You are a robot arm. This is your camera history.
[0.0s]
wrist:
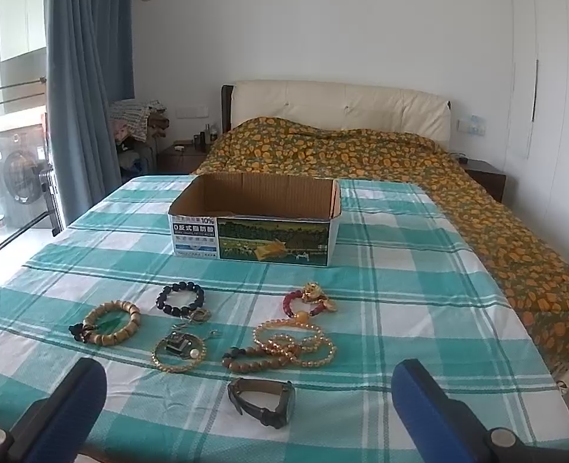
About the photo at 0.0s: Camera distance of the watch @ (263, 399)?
approx. 35cm
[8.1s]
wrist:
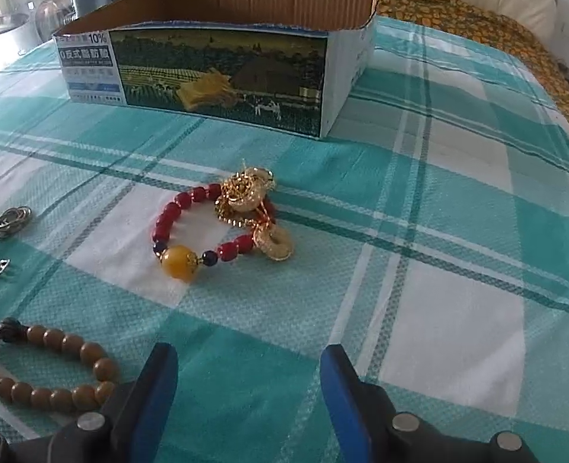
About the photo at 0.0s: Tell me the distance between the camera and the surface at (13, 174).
approx. 219cm
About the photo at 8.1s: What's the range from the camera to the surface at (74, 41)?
approx. 27cm
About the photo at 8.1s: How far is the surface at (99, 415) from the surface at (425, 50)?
approx. 56cm
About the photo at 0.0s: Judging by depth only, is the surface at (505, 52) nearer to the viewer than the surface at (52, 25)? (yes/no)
no
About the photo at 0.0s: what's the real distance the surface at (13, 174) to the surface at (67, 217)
approx. 88cm
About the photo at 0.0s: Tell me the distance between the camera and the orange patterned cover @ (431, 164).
approx. 230cm
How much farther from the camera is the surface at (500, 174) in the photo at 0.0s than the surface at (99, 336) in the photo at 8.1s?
230cm
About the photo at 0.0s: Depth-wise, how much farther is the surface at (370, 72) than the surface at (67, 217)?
approx. 64cm
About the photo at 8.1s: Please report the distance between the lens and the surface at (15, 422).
approx. 12cm
